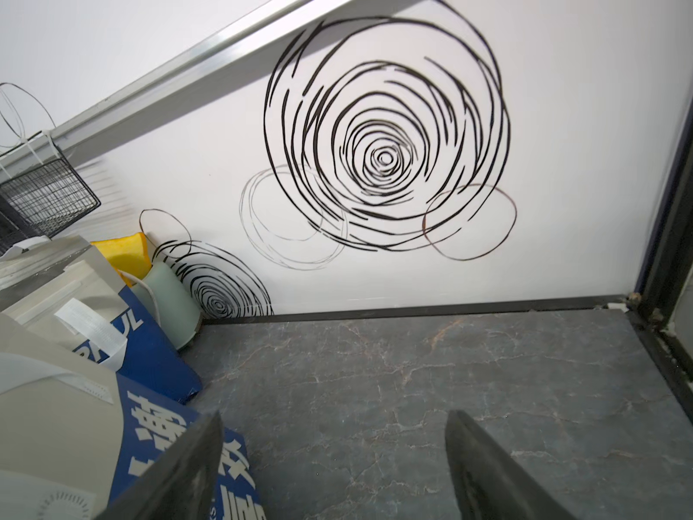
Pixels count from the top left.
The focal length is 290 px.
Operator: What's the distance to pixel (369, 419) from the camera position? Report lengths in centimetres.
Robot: 38.3
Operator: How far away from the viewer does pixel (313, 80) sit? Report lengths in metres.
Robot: 0.362
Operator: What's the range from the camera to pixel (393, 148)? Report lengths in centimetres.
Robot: 39.1
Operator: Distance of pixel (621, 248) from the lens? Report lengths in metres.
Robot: 0.394
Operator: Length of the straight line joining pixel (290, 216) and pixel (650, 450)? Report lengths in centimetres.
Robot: 49.4
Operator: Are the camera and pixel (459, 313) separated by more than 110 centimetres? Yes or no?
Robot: No
